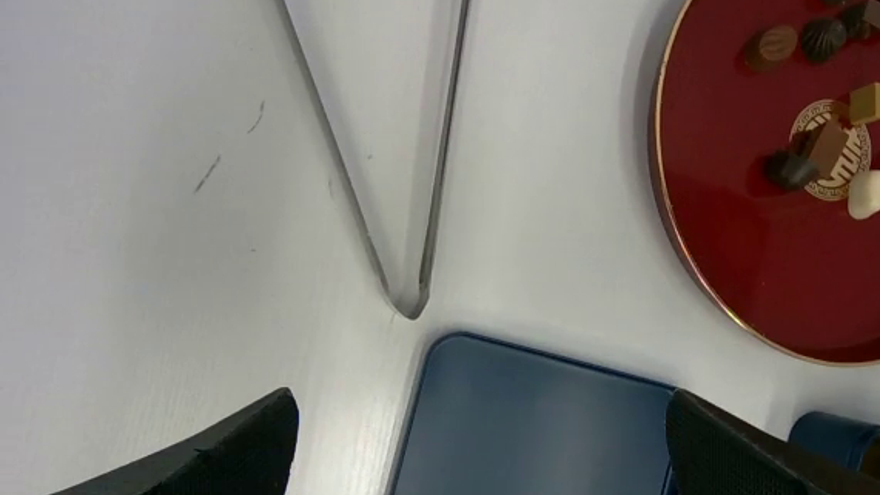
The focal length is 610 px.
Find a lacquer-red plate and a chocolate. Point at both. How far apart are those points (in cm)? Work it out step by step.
Lacquer-red plate: at (834, 289), depth ≈ 43.0 cm
Chocolate: at (823, 37), depth ≈ 40.4 cm
Offset across the image ≈ 16.9 cm
Depth offset = 43.0 - 40.4 = 2.6 cm
Total distance = √(offset across the image² + depth offset²) = √(16.9² + 2.6²) = 17.1 cm
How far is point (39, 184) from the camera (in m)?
0.308
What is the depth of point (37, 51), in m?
0.306
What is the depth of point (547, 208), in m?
0.377
